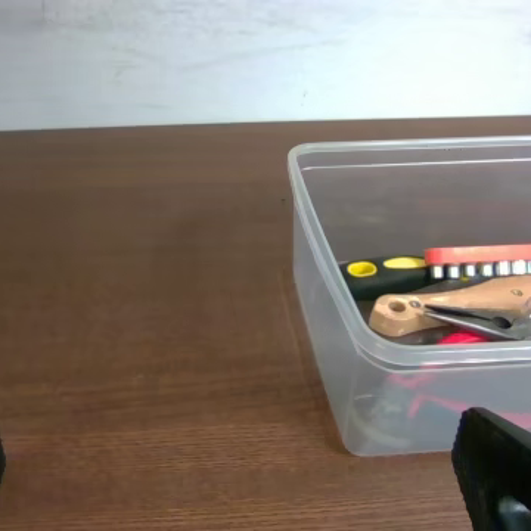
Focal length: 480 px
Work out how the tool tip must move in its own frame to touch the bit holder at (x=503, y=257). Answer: right 7.4 in / down 2.7 in / forward 9.1 in
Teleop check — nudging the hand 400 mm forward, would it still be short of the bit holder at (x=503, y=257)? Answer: no
